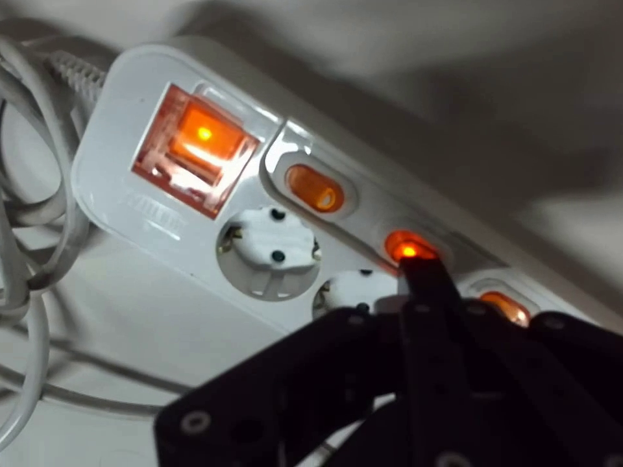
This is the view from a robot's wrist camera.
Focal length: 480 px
lens-to-large main switch at 205,135 distance:
15.5 cm
the end slot switch at 314,188 observed depth:
15.7 cm
the end slot switch at 314,188–the large main switch at 205,135 distance:
3.9 cm
closest to lens, pixel 39,163 or pixel 242,21:
pixel 242,21
closest between pixel 183,49 and pixel 490,152:
pixel 183,49
estimated depth of pixel 73,181:
17.1 cm
